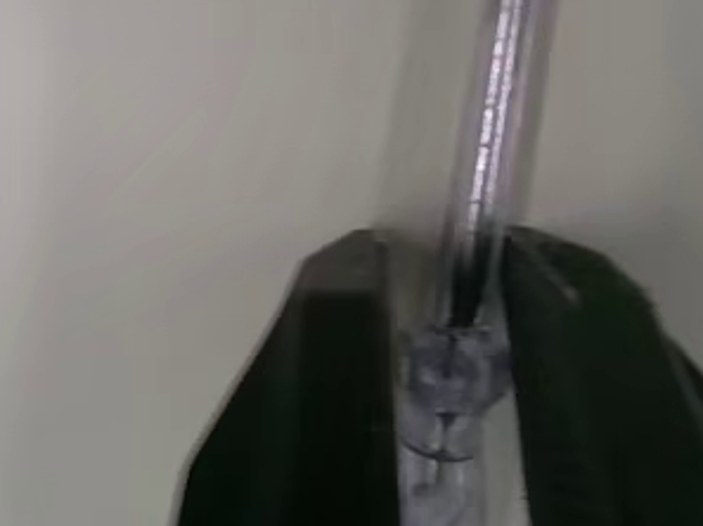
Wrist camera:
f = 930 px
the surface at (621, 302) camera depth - 0.081 m.
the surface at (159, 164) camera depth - 0.101 m.
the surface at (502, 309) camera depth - 0.099 m.
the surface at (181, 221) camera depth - 0.102 m.
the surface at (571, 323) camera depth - 0.078 m.
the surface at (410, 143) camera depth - 0.098 m.
